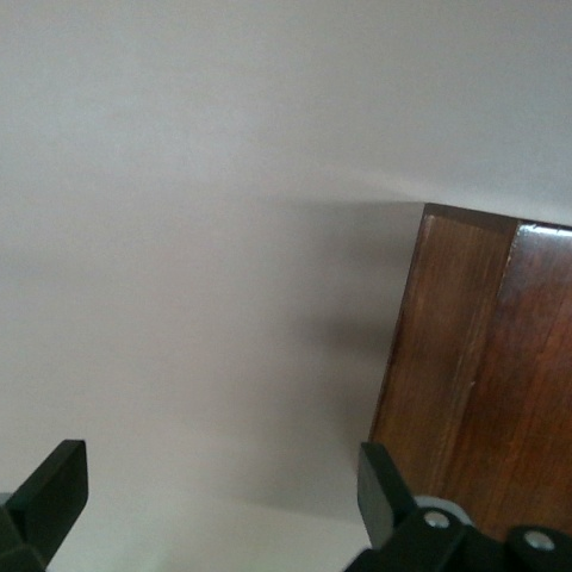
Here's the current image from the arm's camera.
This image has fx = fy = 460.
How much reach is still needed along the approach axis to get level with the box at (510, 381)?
14.7 cm
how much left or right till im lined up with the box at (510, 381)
right 18.6 cm
